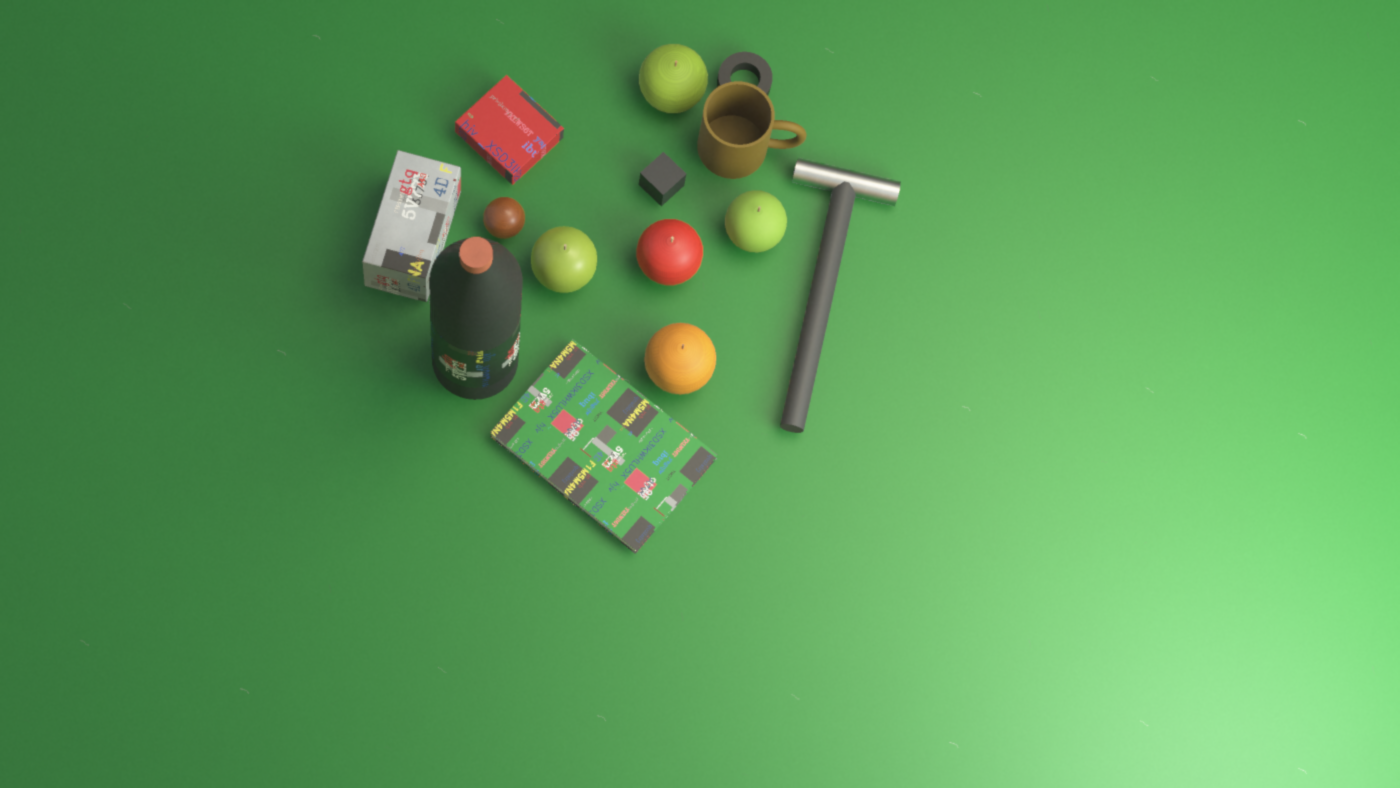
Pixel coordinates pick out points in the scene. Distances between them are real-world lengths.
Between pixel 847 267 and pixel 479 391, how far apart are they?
407mm

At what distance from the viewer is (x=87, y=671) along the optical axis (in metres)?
2.912

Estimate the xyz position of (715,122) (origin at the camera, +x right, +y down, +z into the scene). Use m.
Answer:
(0.016, -0.284, 3.131)

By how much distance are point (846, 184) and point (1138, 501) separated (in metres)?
0.443

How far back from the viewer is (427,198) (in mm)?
3009

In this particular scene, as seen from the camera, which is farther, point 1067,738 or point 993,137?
point 993,137

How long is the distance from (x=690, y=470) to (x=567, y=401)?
0.467 feet

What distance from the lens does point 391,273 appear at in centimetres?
299.5

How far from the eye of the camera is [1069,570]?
301.7 cm

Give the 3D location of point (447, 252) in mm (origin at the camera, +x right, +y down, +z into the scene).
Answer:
(-237, -133, 2805)

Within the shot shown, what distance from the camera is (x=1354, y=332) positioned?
3.118 m

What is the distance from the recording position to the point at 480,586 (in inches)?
116.80

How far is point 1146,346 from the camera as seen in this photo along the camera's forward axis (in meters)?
3.096

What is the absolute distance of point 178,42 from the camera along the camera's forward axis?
3.118 meters

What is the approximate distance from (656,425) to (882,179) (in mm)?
356
